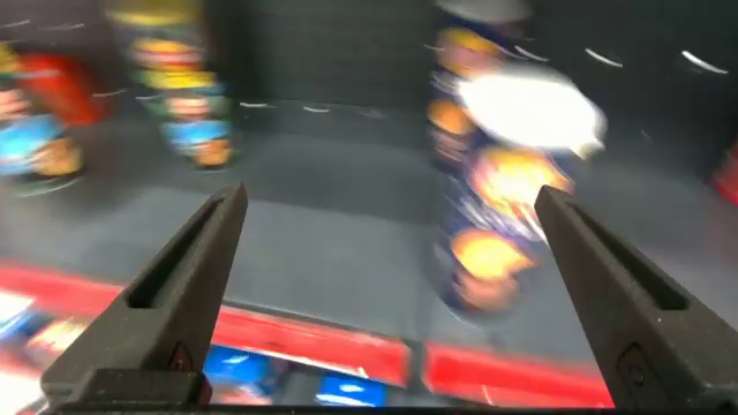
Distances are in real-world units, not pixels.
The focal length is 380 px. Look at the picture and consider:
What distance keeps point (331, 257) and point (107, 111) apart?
1.678 feet

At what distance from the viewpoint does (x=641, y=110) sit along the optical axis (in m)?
0.497

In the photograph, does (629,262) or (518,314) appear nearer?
(629,262)

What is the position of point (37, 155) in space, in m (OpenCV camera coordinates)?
(-0.367, -0.058, 0.416)

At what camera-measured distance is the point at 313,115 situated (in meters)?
0.588

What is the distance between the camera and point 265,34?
1.626 feet

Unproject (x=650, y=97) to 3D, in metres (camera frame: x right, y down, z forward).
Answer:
(0.370, -0.143, 0.484)

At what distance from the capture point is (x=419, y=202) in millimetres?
450

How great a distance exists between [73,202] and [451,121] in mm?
482

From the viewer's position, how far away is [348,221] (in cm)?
43.3

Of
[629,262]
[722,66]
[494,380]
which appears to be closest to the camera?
[629,262]

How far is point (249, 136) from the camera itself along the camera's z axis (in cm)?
56.3

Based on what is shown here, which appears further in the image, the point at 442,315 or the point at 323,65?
the point at 323,65

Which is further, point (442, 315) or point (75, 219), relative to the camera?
point (75, 219)

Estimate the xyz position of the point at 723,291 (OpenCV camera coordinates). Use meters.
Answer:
(0.332, 0.078, 0.346)

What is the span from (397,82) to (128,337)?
50.1cm

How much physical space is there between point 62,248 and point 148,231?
9.0cm

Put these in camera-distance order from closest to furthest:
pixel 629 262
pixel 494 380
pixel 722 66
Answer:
pixel 629 262 → pixel 494 380 → pixel 722 66

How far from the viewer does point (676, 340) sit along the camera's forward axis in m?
0.069

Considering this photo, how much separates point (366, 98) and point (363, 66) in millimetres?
50

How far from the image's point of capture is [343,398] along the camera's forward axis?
1.810ft

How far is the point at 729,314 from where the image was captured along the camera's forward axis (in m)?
0.330

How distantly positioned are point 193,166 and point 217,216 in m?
0.464
